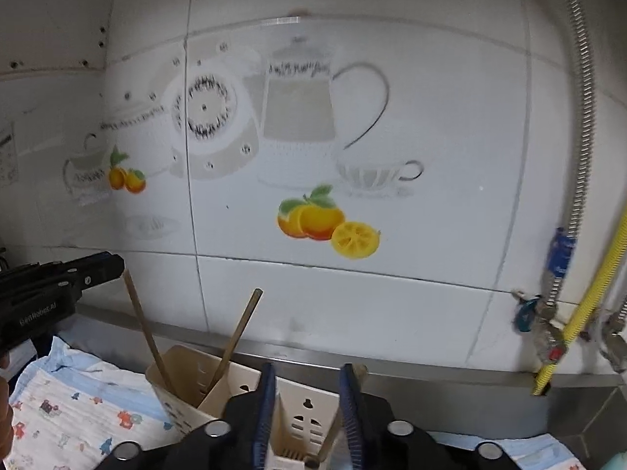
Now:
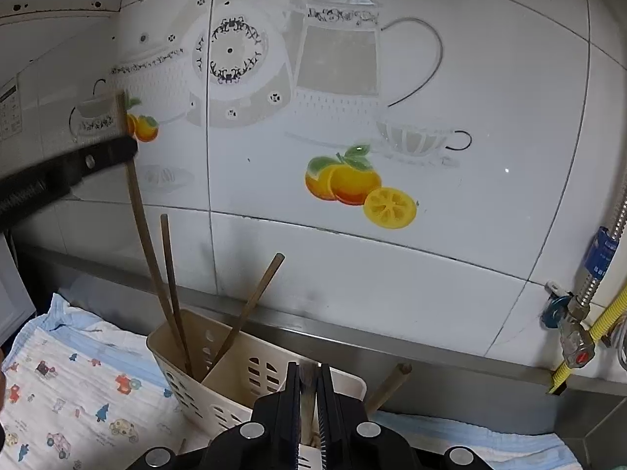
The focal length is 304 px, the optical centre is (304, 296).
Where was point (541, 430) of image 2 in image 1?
[534, 432]
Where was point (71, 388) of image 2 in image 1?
[75, 424]
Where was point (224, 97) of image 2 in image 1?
[202, 151]
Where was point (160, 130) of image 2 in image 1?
[147, 182]
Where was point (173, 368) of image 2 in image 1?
[171, 397]
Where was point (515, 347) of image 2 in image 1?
[493, 355]
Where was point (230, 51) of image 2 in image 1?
[204, 108]
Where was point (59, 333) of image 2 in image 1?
[61, 373]
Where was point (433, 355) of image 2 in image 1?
[413, 371]
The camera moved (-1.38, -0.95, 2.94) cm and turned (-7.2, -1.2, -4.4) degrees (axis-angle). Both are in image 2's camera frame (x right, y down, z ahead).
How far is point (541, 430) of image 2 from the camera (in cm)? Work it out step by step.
Same point in image 1: (534, 432)
Lens distortion: too large to triangulate
Estimated depth ≈ 32.2 cm
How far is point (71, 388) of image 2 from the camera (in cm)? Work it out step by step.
Same point in image 1: (75, 424)
Lens distortion: too large to triangulate
Estimated depth ≈ 33.8 cm
